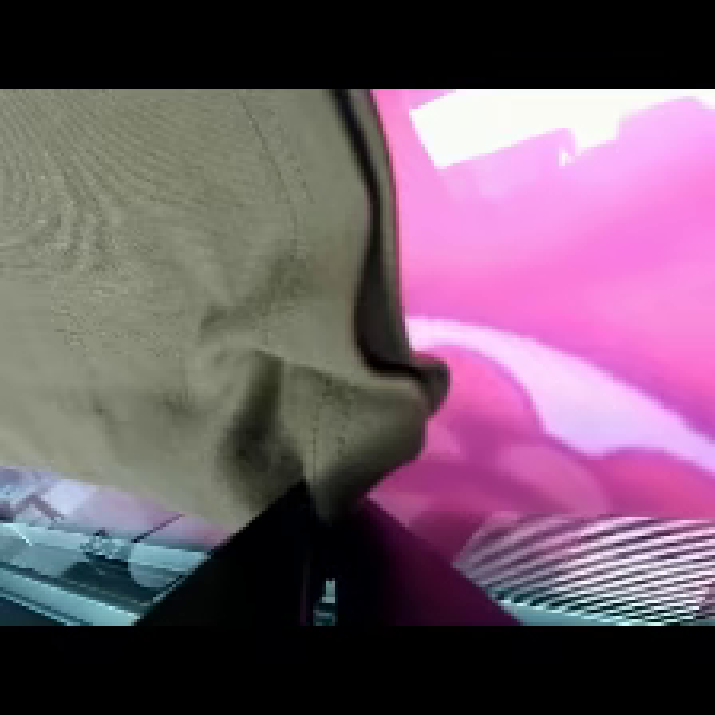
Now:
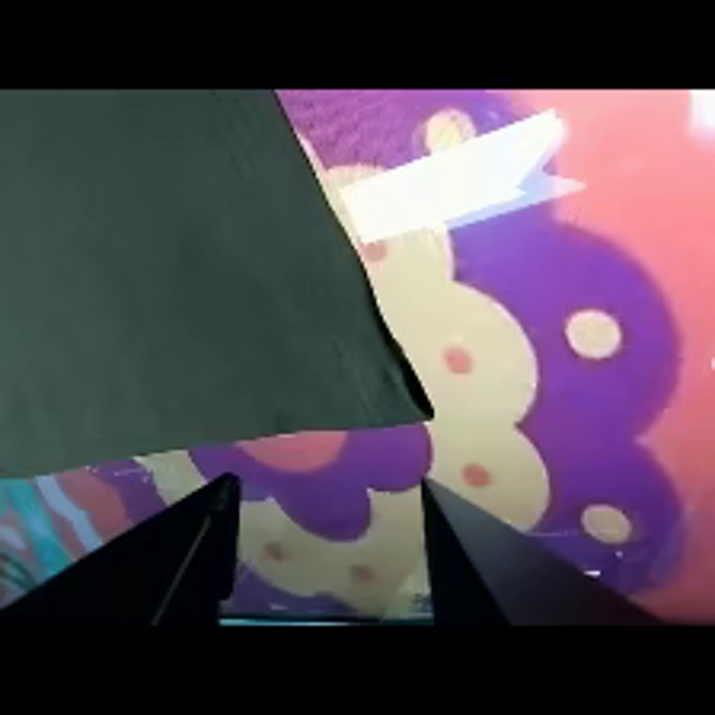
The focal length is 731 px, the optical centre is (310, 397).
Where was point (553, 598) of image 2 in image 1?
on the gripper
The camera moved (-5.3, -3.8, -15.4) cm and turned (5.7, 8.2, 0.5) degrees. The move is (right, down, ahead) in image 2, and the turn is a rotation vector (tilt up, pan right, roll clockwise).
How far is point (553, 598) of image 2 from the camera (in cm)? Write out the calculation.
In image 1: it moves with the camera, so can't triangulate
Depth by eye ≈ 15.1 cm
